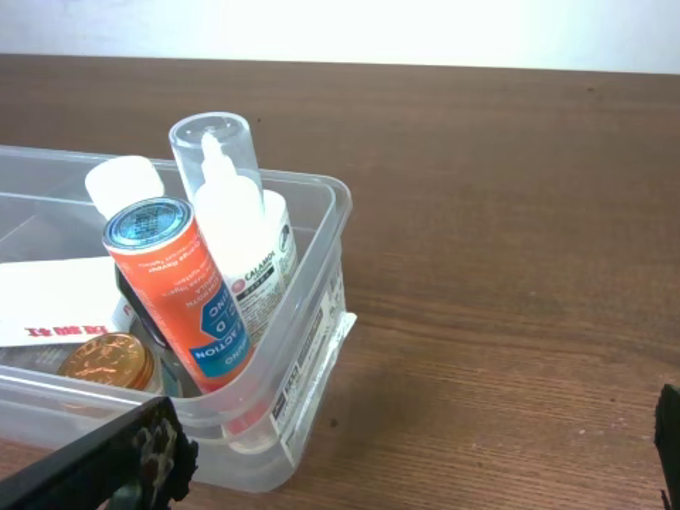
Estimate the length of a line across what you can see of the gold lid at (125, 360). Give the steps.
Actual size ≈ 3.9 cm
Edges: (75, 351), (153, 366)
Apparent size = √((153 − 75)² + (366 − 351)²) = 79 px
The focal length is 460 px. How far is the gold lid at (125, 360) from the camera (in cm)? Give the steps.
Depth = focal length × actual size ÷ apparent size = 460 × 3.9 ÷ 79 = 22.7 cm
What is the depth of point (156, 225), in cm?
14.4
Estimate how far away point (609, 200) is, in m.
0.374
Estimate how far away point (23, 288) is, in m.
0.279
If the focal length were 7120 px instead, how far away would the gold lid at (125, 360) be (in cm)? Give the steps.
Depth = focal length × actual size ÷ apparent size = 7120 × 3.9 ÷ 79 = 351.5 cm
